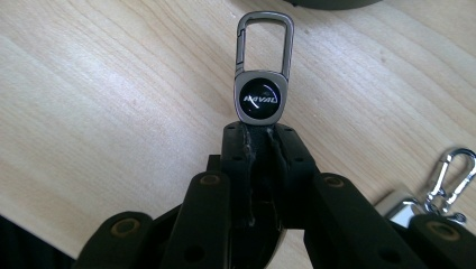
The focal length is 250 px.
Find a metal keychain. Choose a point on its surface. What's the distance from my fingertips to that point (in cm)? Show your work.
Where the fingertips would meet: at (256, 148), depth ≈ 11.2 cm
Metal keychain: at (259, 84), depth ≈ 7.5 cm
Forward = object depth - fingertip depth = 7.5 - 11.2 = -3.7 cm
Right of the fingertips ≈ -0.2 cm
Down from the fingertips ≈ -2.2 cm
Total distance = √(forward² + right² + down²) = √((-3.7)² + (-0.2)² + (-2.2)²) = 4.3 cm
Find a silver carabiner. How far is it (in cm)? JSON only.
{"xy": [437, 192], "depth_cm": 15.2}
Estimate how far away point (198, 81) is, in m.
0.136
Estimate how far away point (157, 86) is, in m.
0.136
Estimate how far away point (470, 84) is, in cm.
14.3
